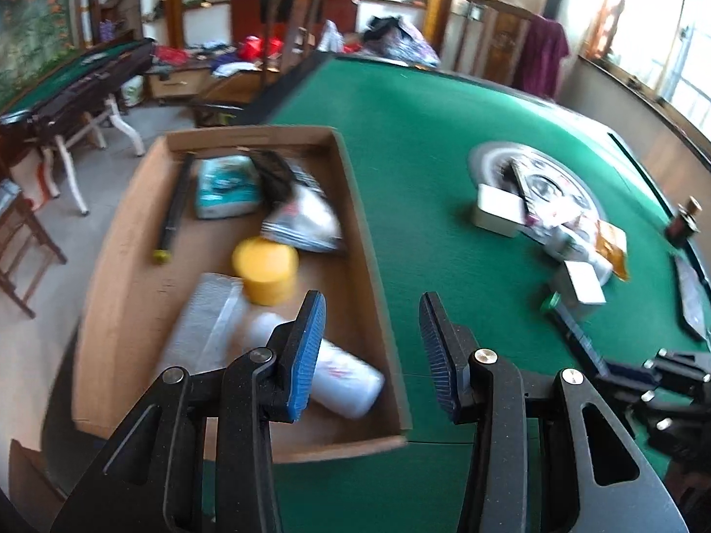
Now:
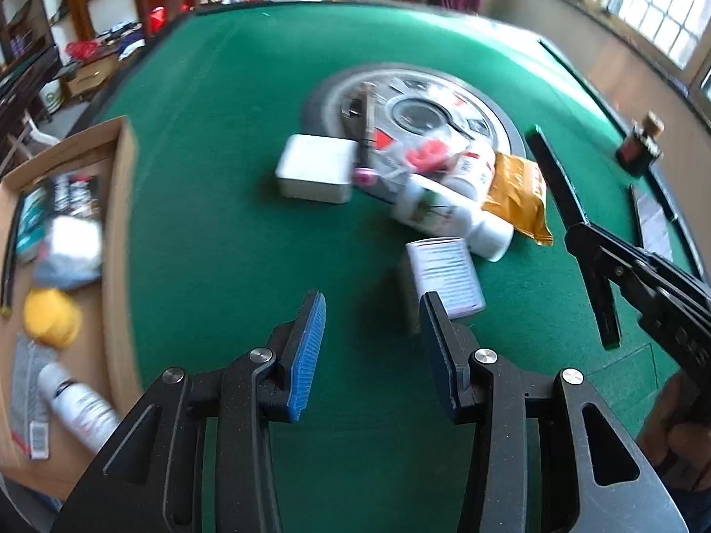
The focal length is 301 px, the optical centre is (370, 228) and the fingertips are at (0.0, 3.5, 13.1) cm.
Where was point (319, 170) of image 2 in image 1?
[504, 211]
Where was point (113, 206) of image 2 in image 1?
[351, 196]
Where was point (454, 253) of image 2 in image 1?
[587, 271]
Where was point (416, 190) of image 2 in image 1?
[562, 233]
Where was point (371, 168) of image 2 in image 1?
[537, 216]
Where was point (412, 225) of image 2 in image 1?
[557, 256]
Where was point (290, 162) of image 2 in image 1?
[486, 202]
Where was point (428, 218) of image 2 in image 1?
[567, 251]
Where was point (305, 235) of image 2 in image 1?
[492, 254]
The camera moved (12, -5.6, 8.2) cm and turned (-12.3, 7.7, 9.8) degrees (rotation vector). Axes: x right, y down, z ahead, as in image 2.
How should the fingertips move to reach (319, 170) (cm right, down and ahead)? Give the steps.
In image 1: (504, 211)
Lens distortion: too large to triangulate
Depth: about 19.7 cm
Right of the camera = (x - centre x) * depth / focal length = (319 - 370) * 19.7 / 301 = -3.3 cm
Down from the camera = (y - centre y) * depth / focal length = (170 - 228) * 19.7 / 301 = -3.8 cm
Offset = (right, down, depth) - fingertips = (-3.3, -3.8, 19.7) - (0.0, 3.5, 13.1) = (-3.3, -7.3, 6.6) cm
Would the fingertips close on that exact spot? no
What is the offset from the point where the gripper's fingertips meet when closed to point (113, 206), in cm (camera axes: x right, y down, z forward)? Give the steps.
In image 1: (351, 196)
Lens distortion: too large to triangulate
Depth: about 15.2 cm
Right of the camera: about -18.0 cm
Down from the camera: about -1.6 cm
Offset = (right, down, depth) - fingertips = (-18.0, -1.6, 15.2) - (0.0, 3.5, 13.1) = (-18.0, -5.1, 2.1) cm
Would the fingertips close on that exact spot? no
